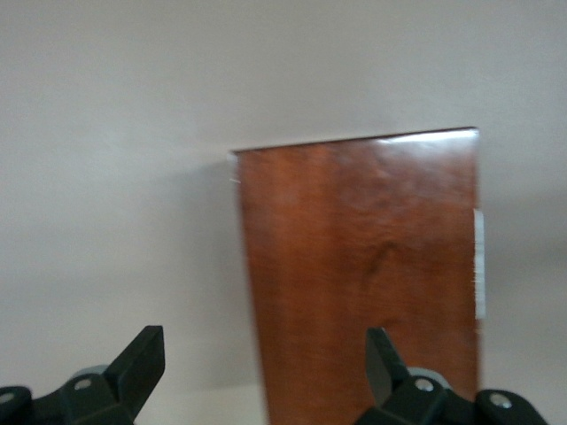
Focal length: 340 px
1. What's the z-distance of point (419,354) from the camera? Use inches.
15.5 inches
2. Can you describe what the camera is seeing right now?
A glossy reddish-brown panel or box-like object with a wood-like look stands out against a plain, pale grey background. Two black gripper fingers with metal screws reach in from the bottom corners. The view is slightly blurry.
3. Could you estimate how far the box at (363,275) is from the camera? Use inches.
14.8 inches
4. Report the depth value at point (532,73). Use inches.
22.0 inches
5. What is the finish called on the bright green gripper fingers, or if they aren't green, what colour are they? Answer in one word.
Black.
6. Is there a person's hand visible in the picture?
No, there is no hand in the picture.
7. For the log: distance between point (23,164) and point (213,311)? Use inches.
15.4 inches
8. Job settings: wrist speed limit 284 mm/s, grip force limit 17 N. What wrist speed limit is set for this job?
The wrist speed limit is 284 mm/s.
